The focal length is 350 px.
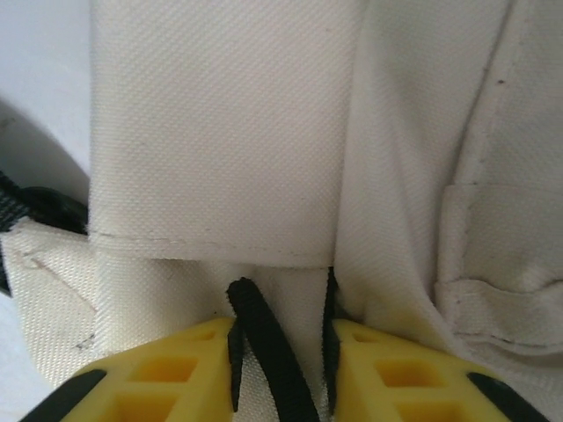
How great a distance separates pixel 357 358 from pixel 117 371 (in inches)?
1.81

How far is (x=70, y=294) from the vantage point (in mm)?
85

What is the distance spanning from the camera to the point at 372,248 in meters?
0.067

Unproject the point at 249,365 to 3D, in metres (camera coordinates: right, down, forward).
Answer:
(-0.007, 0.036, 0.081)

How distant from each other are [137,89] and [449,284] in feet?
0.235

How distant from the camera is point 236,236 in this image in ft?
0.235

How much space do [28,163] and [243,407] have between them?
8.3 cm

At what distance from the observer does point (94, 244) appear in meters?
0.073

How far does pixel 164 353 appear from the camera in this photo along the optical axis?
7.0 cm

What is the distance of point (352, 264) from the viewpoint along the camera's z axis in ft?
0.232

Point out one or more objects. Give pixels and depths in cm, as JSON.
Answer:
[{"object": "thin black strip", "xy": [264, 352], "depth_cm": 7.4}, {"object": "cream fabric", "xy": [221, 133], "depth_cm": 6.9}]

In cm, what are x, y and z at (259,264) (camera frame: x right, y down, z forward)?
(-0.4, 1.1, 7.4)

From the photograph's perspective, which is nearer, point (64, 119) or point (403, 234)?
point (403, 234)

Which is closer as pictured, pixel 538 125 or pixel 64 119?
pixel 538 125

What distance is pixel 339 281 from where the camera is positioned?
0.076 m

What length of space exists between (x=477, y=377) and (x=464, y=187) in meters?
0.035

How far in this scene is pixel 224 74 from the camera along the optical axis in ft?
0.221
